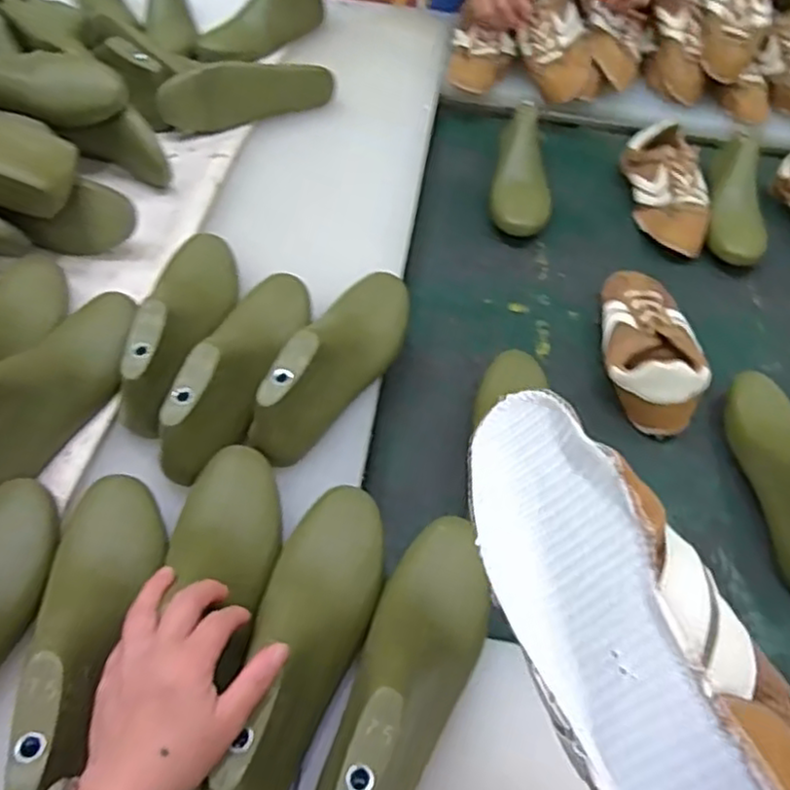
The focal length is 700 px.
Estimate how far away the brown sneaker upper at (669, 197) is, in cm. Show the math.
Opposite edges: (654, 123), (690, 259)
Real size ≈ 19.1 cm
Size in the image = √((690 − 654)² + (259 − 123)²) = 141 px
Depth = focal length × real size / size in the image = 700 × 19.1 / 141 = 94.8 cm
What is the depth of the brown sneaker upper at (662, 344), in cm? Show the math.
Opposite edges: (614, 273), (685, 429)
Real size ≈ 18.9 cm
Size in the image = √((685 − 614)² + (429 − 273)²) = 171 px
Depth = focal length × real size / size in the image = 700 × 18.9 / 171 = 77.4 cm
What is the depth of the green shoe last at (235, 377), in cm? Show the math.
Opposite edges: (287, 274), (168, 478)
Real size ≈ 21.2 cm
Size in the image = √((287 − 168)² + (478 − 274)²) = 236 px
Depth = focal length × real size / size in the image = 700 × 21.2 / 236 = 62.9 cm
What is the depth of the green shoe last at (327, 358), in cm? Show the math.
Opposite edges: (403, 282), (248, 444)
Real size ≈ 20.9 cm
Size in the image = √((403 − 248)² + (444 − 282)²) = 224 px
Depth = focal length × real size / size in the image = 700 × 20.9 / 224 = 65.3 cm
